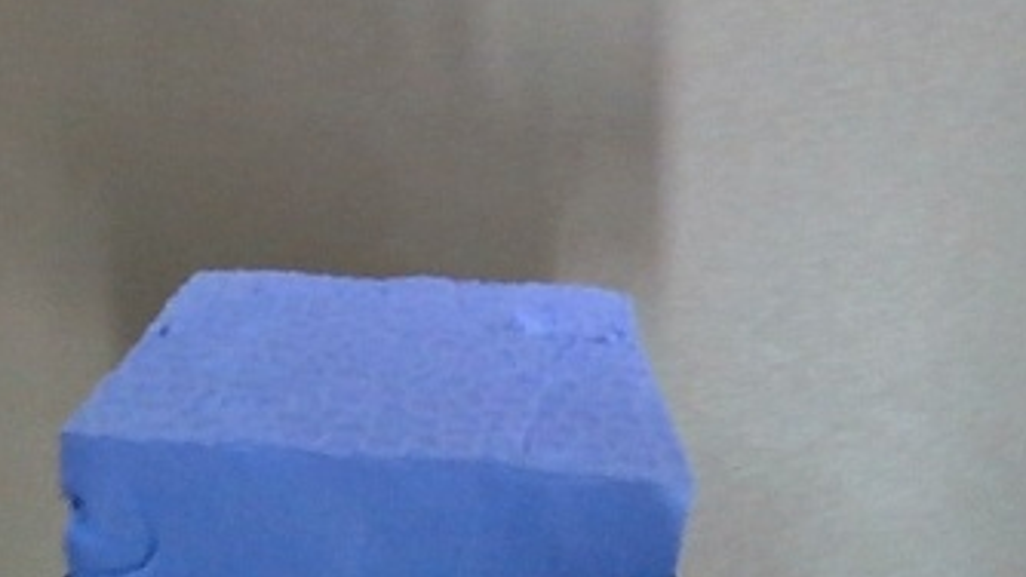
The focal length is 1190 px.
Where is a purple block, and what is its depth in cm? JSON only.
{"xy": [382, 507], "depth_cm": 10.7}
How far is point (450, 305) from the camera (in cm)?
14.0
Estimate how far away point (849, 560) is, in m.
0.199
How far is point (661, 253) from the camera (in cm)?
19.5
